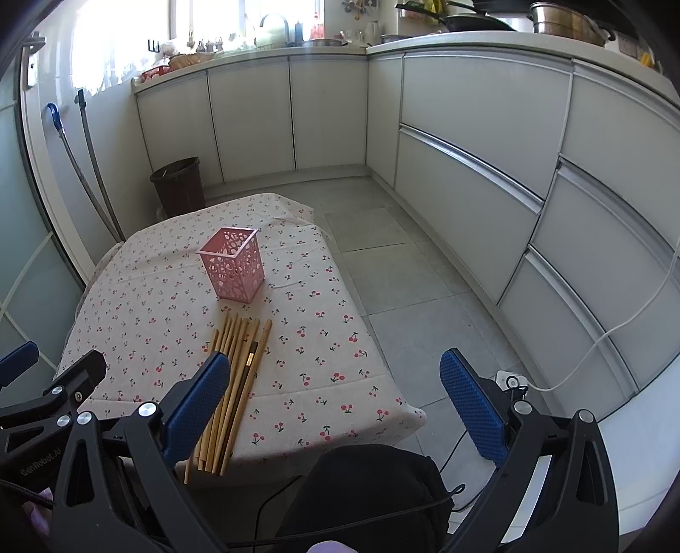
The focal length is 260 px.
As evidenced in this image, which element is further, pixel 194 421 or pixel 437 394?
pixel 437 394

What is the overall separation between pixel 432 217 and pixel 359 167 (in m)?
0.723

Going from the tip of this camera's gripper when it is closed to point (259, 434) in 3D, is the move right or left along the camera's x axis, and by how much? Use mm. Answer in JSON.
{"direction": "left", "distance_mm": 92}

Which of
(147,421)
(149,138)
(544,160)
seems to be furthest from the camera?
(149,138)

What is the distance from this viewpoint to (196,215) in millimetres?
643

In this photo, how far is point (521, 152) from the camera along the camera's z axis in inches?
16.59

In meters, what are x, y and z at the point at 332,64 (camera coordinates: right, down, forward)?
(-0.017, -1.069, 0.969)

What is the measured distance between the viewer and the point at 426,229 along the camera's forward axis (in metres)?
0.999

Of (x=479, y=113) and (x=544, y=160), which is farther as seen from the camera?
(x=479, y=113)

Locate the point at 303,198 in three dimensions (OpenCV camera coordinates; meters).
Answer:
(-0.160, -0.415, 1.271)

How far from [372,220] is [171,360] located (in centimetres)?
95.3

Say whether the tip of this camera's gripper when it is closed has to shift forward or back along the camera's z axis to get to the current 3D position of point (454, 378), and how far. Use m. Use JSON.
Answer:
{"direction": "back", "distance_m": 0.033}

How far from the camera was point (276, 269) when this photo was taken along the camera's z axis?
48.1cm

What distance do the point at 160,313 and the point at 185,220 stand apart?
0.335 meters

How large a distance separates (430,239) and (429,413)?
693 mm

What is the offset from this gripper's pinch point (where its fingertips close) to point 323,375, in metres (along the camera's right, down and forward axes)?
(-0.017, 0.086, 0.198)

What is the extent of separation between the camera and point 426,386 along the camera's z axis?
571 mm

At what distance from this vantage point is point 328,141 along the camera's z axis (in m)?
1.271

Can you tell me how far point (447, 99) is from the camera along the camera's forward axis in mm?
599

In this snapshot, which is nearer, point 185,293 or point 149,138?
point 185,293

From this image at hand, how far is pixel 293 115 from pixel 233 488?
4.814 feet

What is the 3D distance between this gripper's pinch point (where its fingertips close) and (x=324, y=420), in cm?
20.1

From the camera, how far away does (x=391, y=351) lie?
2.133 ft

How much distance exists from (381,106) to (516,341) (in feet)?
3.666

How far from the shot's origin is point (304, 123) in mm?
1169

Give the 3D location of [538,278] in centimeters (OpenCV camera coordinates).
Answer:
(45.9, -0.7, 46.1)

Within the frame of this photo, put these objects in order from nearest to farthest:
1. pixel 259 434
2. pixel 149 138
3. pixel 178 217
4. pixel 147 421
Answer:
pixel 147 421, pixel 259 434, pixel 178 217, pixel 149 138
